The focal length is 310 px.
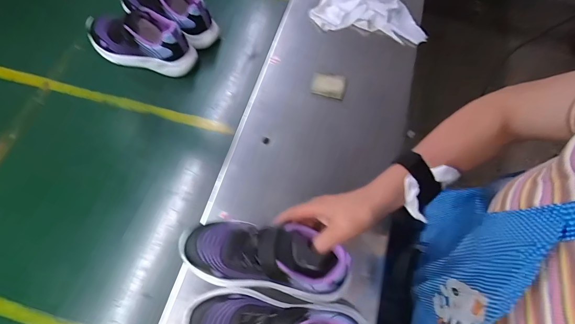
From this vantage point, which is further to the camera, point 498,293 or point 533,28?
point 533,28

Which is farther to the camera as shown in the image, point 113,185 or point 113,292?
point 113,185

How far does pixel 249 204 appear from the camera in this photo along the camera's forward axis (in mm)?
473

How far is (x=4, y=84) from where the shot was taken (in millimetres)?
572

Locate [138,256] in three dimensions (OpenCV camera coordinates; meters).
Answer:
(-0.222, 0.141, 0.462)

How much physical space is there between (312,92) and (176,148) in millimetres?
256

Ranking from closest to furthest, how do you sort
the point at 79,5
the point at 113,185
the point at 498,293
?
the point at 498,293
the point at 113,185
the point at 79,5

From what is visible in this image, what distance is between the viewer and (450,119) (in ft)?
1.212

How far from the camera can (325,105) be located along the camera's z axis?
0.545m

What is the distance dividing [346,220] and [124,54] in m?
0.511

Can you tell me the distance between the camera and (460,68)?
1.595 metres

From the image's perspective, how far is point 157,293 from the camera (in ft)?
1.434

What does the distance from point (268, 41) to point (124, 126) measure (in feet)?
1.034

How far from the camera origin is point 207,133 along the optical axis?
0.543 meters

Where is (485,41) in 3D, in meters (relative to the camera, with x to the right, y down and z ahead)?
(0.937, -0.572, 1.472)

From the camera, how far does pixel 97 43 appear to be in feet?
1.924

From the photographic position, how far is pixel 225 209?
0.461 meters

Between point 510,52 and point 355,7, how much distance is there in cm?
133.6

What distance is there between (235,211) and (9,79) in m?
0.501

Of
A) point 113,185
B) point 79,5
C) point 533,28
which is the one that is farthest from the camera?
point 533,28

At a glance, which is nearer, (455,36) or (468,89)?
(455,36)

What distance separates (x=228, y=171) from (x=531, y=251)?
0.373 m

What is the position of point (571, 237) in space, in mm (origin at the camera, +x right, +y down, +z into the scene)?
(192, 51, 209)
